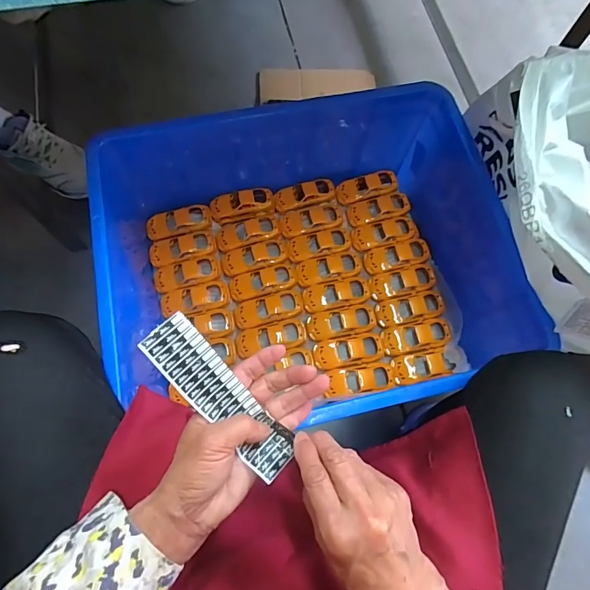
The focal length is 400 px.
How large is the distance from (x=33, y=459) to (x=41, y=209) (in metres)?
0.61

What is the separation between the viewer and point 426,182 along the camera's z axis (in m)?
0.80

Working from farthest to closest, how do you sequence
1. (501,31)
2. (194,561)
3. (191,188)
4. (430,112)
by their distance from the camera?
1. (501,31)
2. (191,188)
3. (430,112)
4. (194,561)

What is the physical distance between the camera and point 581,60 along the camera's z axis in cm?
52.1

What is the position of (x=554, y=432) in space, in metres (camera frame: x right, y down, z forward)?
(0.250, 0.133, 0.382)

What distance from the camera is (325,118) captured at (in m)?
0.80

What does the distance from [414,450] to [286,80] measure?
1.03 meters

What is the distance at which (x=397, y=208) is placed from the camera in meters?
0.83

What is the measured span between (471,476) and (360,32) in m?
1.29

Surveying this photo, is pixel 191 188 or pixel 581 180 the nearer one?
pixel 581 180

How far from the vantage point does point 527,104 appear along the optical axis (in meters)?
0.46

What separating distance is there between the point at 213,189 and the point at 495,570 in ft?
2.52

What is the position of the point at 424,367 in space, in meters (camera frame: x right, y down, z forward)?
(0.240, 0.134, 0.731)

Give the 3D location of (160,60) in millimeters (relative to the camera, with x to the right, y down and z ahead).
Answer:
(-372, -647, 1092)

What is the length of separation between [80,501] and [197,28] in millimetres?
1259

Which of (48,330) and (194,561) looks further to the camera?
(48,330)

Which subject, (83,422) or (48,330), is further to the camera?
(48,330)

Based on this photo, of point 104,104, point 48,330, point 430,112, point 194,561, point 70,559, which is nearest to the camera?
point 70,559

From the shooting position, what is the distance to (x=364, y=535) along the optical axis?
0.819 ft

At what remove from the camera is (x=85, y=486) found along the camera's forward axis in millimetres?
347

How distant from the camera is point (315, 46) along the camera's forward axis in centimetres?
116.4

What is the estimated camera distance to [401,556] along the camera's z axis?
0.27 m

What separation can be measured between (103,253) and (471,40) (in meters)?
1.25
